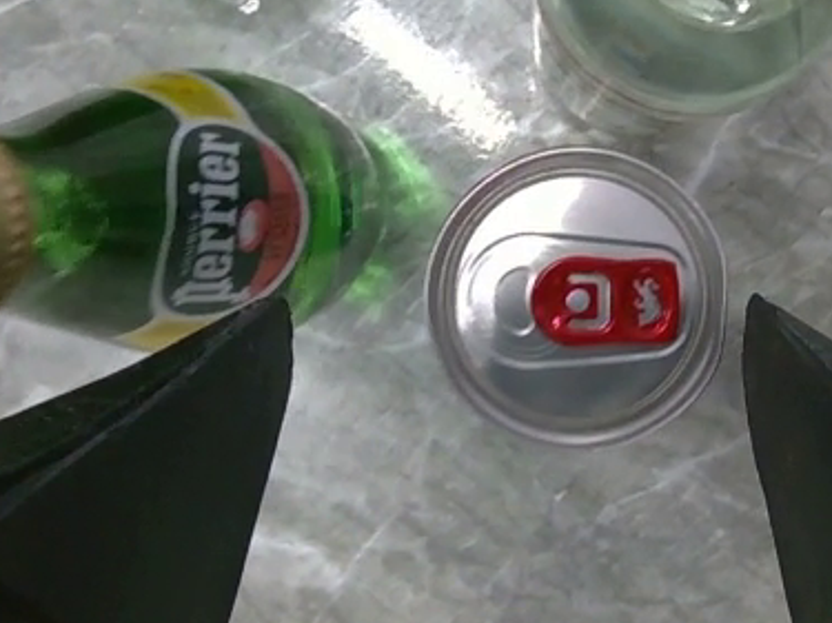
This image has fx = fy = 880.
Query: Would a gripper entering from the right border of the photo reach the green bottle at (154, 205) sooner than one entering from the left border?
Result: No.
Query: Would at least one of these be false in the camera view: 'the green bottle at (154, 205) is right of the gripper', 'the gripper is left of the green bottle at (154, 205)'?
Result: Yes.
